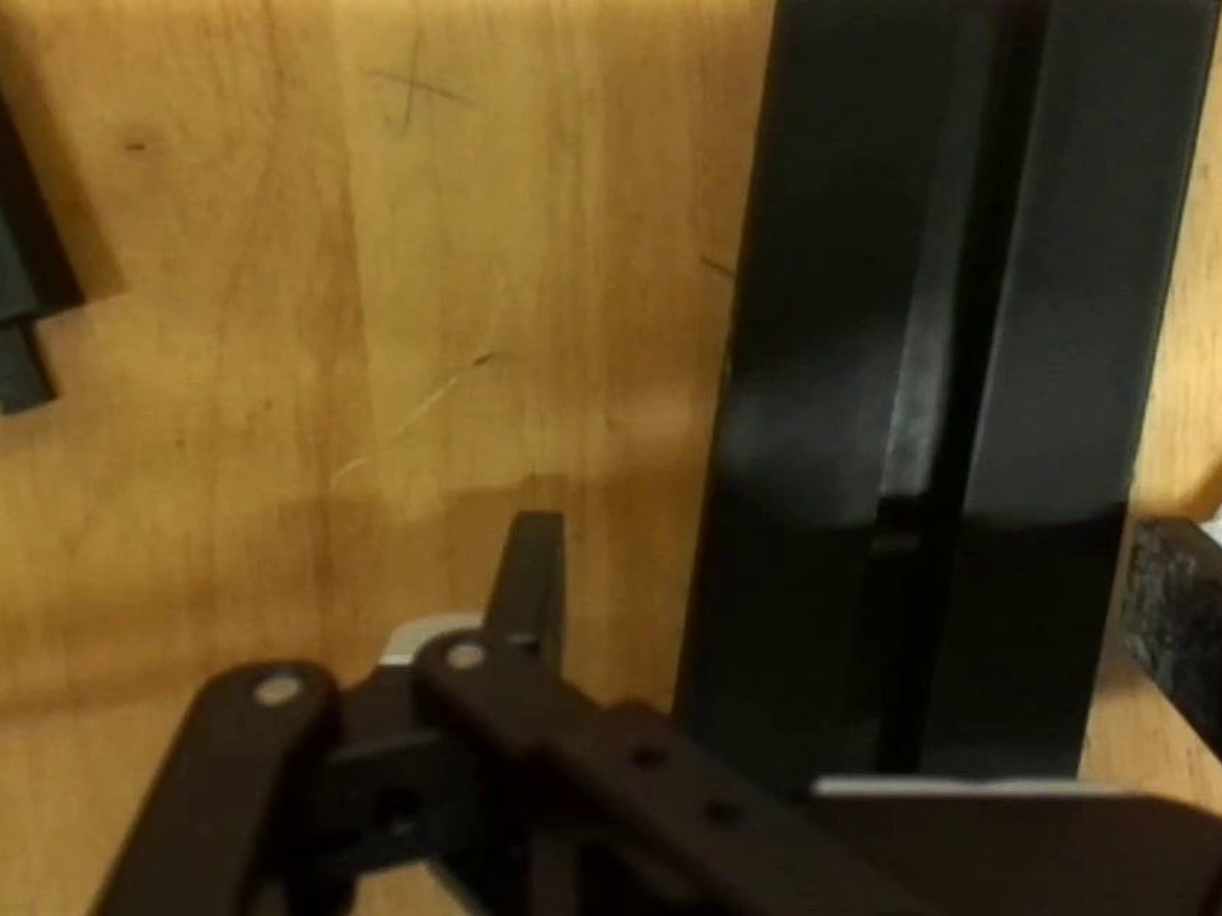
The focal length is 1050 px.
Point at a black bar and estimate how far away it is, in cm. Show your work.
Position in the image: (1122, 35)
Endpoints: (990, 368), (1145, 395)
Apparent size = √((1145 − 990)² + (395 − 368)²) = 157 px
Physical size ≈ 2.4 cm
Distance from the camera = focal length × physical size / apparent size = 1050 × 2.4 / 157 = 16.1 cm
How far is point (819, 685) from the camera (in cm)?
16.6
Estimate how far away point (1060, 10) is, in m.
0.15
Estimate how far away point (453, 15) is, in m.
0.16
